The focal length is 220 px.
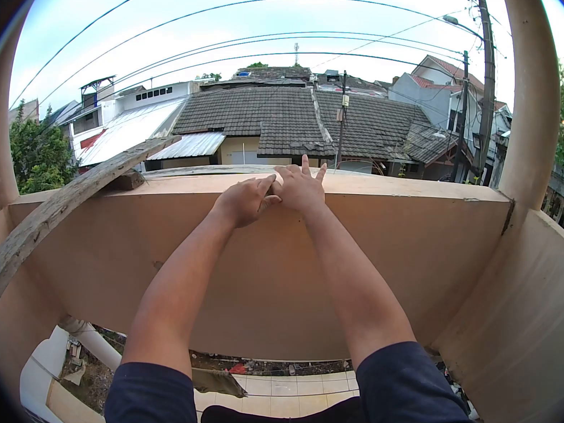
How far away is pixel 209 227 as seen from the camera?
1.195 ft

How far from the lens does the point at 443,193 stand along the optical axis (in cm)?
50.4

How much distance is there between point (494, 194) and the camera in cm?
51.8

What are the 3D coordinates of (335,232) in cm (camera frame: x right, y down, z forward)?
(8.6, 3.3, 34.6)

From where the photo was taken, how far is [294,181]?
448 millimetres

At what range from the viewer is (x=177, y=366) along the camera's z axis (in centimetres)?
18.0

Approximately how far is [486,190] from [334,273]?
2.342ft

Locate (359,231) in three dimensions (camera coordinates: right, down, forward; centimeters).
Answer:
(19.8, 5.3, 54.1)

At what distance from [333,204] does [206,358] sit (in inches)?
163.04

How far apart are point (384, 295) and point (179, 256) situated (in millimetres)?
295

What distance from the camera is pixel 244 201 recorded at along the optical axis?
425 millimetres

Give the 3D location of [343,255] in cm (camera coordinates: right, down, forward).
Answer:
(9.0, 6.5, 31.0)

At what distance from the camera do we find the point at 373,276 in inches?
10.73

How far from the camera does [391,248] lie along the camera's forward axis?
1.885 ft

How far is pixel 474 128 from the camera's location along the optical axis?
2.685 metres
